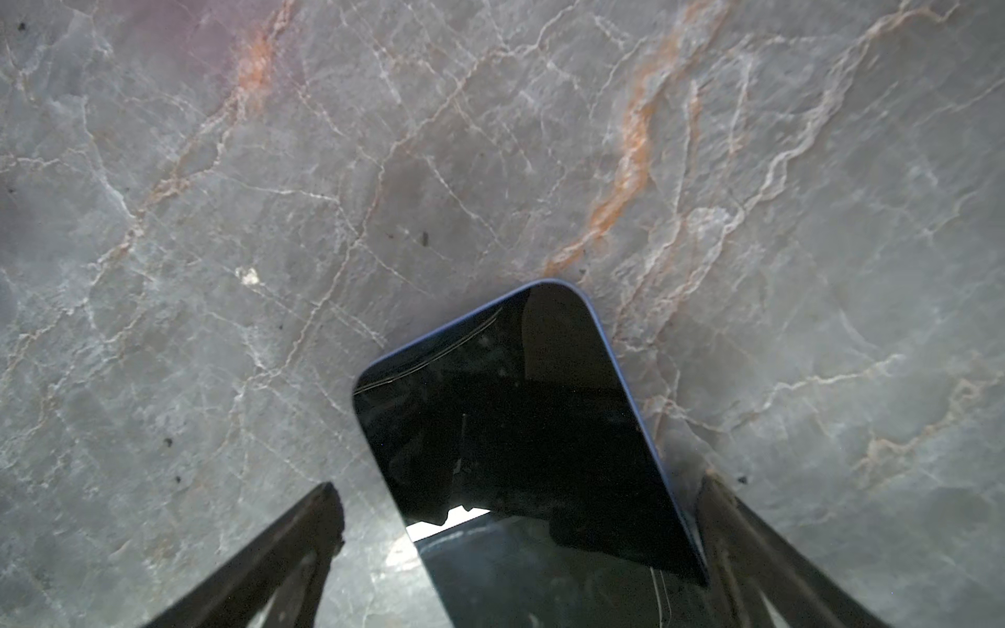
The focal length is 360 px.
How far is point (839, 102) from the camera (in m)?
0.087
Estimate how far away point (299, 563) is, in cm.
7.5
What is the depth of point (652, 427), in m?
0.098
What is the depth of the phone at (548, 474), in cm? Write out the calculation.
Physical size ≈ 7.7 cm
Endpoints: (409, 535), (645, 432)
Size in pixels = √((645 - 409)² + (535 - 432)²) = 257 px
Distance from the camera = focal length · physical size / size in pixels = 360 · 7.7 / 257 = 10.8 cm
